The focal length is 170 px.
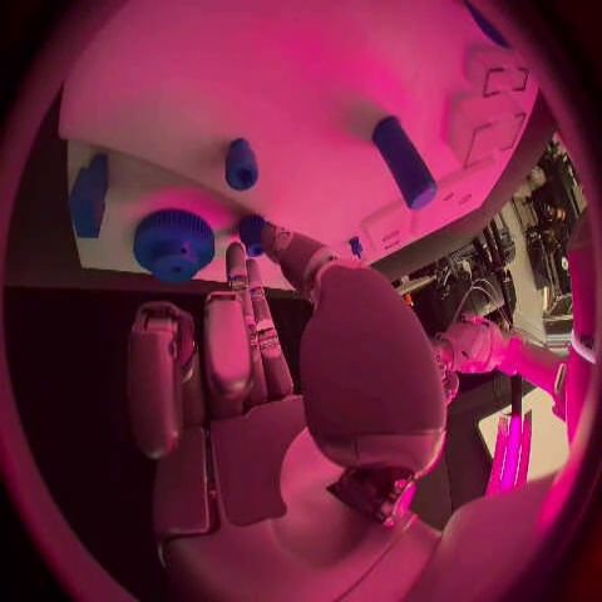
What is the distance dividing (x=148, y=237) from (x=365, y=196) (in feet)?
0.520

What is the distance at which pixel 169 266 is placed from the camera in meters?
0.097

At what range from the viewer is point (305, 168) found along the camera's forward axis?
82 mm

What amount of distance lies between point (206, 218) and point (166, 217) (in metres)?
0.028

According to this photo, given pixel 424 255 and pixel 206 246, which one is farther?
pixel 424 255

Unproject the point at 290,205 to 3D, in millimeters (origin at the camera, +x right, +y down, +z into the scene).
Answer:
(-4, -52, 109)

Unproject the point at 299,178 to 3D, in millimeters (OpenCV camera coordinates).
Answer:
(2, -56, 88)

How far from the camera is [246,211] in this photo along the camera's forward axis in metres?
0.103

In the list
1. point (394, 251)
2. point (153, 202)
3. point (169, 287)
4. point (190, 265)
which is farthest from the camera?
point (394, 251)

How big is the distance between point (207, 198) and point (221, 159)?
3.4 centimetres

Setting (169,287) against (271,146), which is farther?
(169,287)

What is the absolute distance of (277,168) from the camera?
7.7cm

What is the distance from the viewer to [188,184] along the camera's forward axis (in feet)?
0.244

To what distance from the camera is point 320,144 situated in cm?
6.9

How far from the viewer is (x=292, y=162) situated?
0.248 ft

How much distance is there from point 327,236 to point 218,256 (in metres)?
0.111

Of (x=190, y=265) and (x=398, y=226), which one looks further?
(x=398, y=226)

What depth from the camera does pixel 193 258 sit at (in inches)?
4.10

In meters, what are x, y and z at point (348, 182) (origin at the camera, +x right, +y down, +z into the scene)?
(0.035, -0.064, 0.101)

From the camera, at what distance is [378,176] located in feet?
0.322

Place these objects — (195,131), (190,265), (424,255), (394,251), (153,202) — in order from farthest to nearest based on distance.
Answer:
(424,255) → (394,251) → (190,265) → (153,202) → (195,131)

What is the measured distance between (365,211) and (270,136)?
0.377 ft
